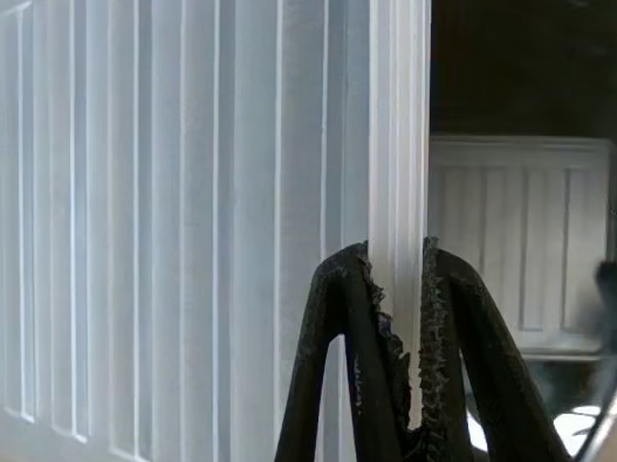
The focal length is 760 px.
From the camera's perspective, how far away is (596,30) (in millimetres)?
361

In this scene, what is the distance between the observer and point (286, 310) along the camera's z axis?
169 mm

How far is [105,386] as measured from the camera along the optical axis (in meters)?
0.22

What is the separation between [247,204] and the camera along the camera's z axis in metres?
0.18

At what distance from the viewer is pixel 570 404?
0.35 metres

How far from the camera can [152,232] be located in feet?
0.67

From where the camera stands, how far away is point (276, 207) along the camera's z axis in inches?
6.74

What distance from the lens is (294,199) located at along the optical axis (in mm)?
168

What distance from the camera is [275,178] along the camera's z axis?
0.566 ft
